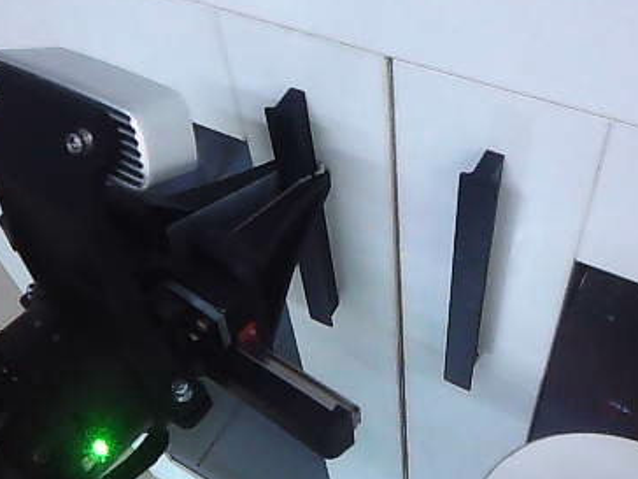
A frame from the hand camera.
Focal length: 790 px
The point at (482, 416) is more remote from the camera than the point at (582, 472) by 135 millimetres.
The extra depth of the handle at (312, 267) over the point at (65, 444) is 137 millimetres.
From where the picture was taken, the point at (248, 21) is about 276 millimetres away.
